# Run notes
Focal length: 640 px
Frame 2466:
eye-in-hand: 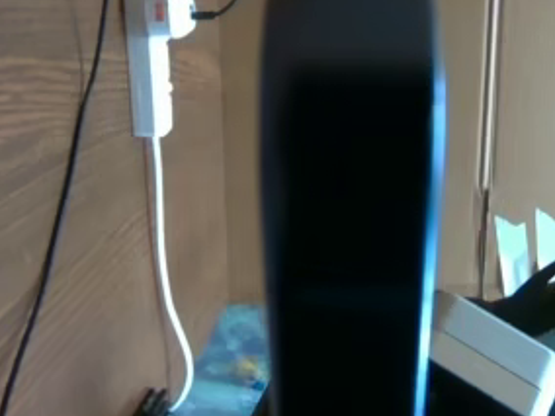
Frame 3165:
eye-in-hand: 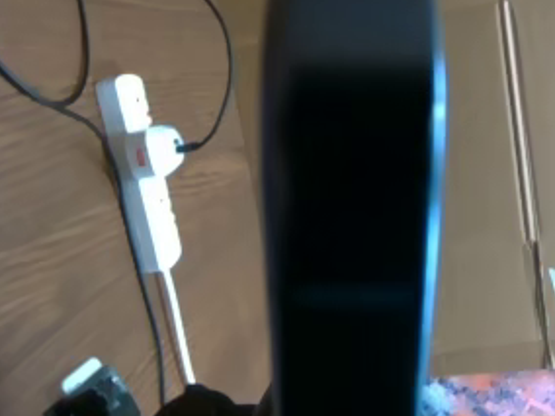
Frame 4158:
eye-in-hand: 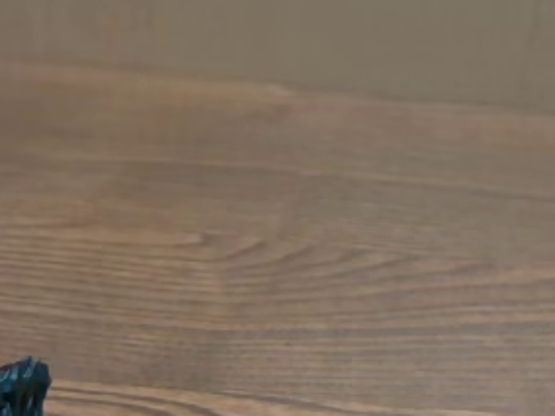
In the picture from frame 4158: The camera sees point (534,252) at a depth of 40.2 cm.
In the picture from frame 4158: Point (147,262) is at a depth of 38.9 cm.
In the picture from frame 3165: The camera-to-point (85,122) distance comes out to 62.8 cm.
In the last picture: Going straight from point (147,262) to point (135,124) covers 18.6 cm.
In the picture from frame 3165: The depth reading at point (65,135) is 59.6 cm.
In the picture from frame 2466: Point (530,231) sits 104.5 cm from the camera.
